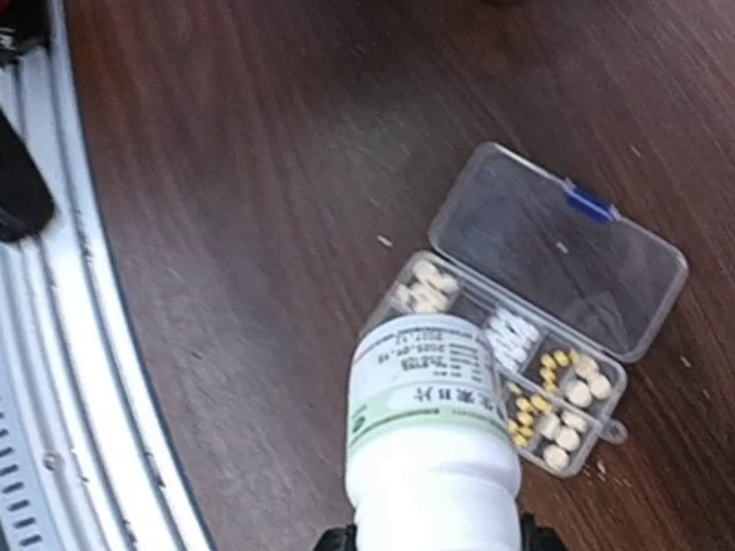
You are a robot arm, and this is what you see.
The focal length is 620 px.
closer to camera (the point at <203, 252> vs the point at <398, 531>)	The point at <398, 531>
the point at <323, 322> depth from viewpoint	33.5 cm
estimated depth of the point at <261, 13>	39.7 cm
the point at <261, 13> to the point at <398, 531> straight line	39.0 cm
